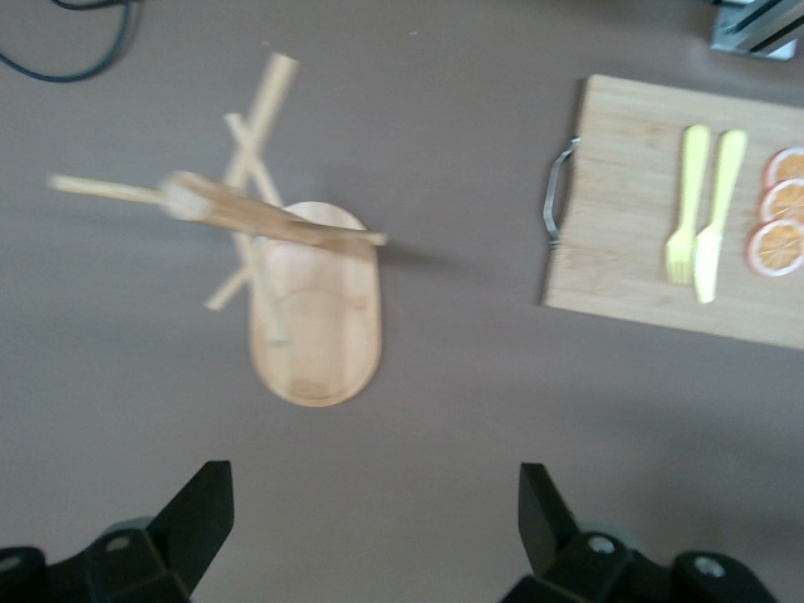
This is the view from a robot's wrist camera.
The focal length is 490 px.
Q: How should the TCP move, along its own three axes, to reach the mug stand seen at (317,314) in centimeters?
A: 8.5 cm left, 2.3 cm up and 35.8 cm forward.
